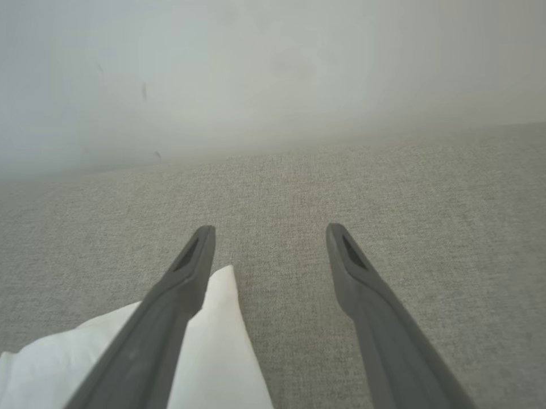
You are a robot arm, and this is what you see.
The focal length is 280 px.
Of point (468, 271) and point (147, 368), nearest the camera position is point (147, 368).
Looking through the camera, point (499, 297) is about 11.1 cm away.
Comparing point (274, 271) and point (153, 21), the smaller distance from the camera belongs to point (274, 271).
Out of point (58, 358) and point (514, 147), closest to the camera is point (58, 358).
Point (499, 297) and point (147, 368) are 13.5 cm apart.
